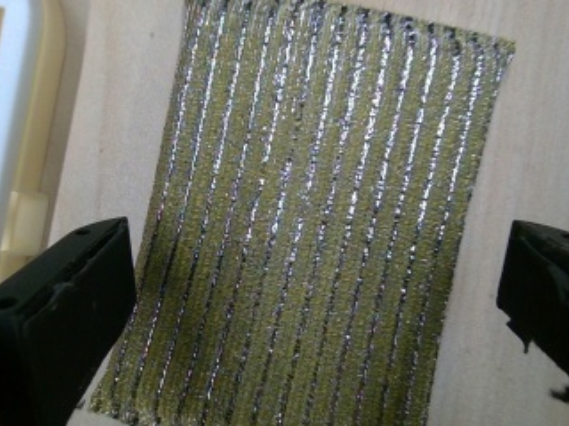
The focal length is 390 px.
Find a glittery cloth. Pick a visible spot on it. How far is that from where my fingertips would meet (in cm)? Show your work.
Where the fingertips would meet: pixel (314, 238), depth: about 11.4 cm
Glittery cloth: pixel (335, 94), depth: about 11.8 cm
Forward = object depth - fingertip depth = 11.8 - 11.4 = 0.4 cm
Right of the fingertips: about 0.7 cm
Down from the fingertips: about -4.4 cm
Total distance = sqrt(forward^2 + right^2 + down^2) = sqrt(0.4^2 + 0.7^2 + (-4.4)^2) = 4.5 cm
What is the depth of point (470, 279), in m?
0.12
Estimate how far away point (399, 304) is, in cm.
11.6
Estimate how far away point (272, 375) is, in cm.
11.6
